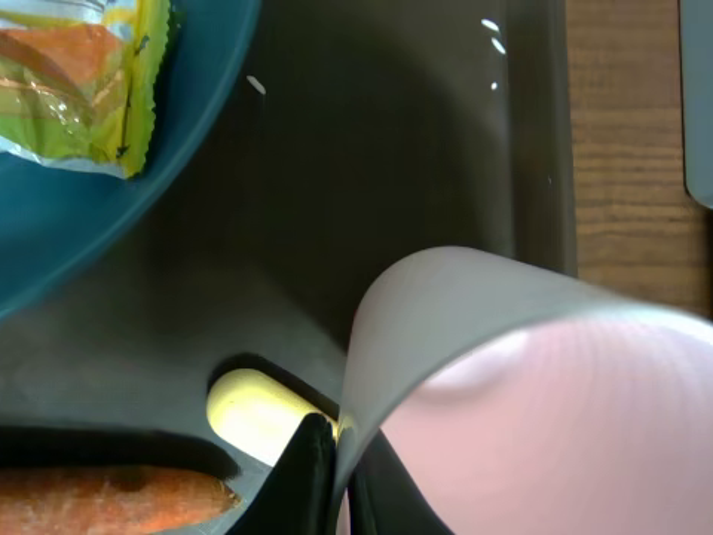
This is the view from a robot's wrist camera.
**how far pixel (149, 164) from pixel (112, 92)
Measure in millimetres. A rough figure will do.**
About 22 mm

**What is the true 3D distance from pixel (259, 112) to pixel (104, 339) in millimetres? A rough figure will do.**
About 83 mm

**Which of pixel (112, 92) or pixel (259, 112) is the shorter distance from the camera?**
Pixel (112, 92)

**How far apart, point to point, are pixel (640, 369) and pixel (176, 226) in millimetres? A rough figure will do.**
About 127 mm

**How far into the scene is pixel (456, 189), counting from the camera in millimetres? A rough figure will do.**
About 170 mm

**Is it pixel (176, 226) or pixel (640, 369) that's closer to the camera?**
Pixel (640, 369)

